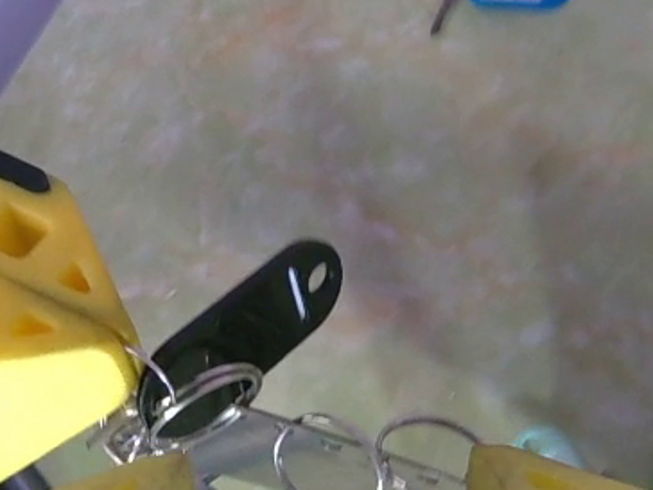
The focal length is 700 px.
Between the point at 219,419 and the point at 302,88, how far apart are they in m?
0.263

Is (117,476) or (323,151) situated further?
(323,151)

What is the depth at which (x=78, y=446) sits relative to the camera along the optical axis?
0.360 metres

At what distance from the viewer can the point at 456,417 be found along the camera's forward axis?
0.261m

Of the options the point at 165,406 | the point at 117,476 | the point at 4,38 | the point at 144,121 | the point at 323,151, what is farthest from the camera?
the point at 4,38

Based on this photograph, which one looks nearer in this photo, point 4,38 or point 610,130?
point 610,130

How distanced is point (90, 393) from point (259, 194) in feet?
0.816

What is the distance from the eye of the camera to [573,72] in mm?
286

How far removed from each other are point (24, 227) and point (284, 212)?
8.75 inches

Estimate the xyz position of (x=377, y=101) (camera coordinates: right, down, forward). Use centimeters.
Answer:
(2.5, -7.0, 33.8)

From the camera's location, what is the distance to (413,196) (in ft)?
1.006

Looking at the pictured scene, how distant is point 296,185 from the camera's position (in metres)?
0.345

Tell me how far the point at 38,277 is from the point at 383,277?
0.653 ft

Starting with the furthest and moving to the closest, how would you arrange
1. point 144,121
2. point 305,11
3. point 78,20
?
point 78,20, point 144,121, point 305,11

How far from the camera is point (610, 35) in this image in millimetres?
283

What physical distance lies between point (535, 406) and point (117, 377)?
17.5 cm

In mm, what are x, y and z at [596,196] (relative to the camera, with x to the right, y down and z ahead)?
(101, -18, 262)

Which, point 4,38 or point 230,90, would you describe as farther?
point 4,38

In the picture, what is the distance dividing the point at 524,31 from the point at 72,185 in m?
0.297

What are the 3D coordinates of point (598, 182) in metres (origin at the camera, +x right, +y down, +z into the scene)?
(0.103, -0.024, 0.264)

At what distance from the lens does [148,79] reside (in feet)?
1.473

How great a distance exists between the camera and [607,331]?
0.243 meters

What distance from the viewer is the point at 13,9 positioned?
2.048 feet
